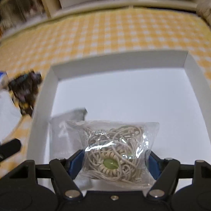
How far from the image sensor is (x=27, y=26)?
0.554 meters

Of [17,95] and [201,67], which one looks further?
[17,95]

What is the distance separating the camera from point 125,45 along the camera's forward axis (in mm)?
359

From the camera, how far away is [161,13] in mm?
435

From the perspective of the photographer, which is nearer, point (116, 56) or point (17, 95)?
point (116, 56)

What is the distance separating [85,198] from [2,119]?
35.5cm

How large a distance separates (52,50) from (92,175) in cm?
40.0

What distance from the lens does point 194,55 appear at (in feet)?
1.020

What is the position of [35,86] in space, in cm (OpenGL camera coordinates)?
(-17.6, 4.9, -32.8)

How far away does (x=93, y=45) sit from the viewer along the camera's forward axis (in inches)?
15.01

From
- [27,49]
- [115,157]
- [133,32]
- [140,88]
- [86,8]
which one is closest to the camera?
[115,157]

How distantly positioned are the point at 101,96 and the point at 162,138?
0.142 m

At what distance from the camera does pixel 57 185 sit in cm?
6.4

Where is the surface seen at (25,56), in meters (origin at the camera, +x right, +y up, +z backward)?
(-0.285, 0.177, -0.430)

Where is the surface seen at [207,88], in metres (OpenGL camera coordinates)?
(0.179, 0.034, -0.207)

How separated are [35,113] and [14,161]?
0.121 metres

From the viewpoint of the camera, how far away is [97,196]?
0.056 meters

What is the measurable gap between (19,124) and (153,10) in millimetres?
583

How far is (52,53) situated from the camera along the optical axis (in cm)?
40.0

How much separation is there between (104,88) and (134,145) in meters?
0.178

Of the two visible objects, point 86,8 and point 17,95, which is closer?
point 17,95

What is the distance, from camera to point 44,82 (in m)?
0.280

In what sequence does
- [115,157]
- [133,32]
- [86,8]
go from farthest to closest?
[86,8] → [133,32] → [115,157]
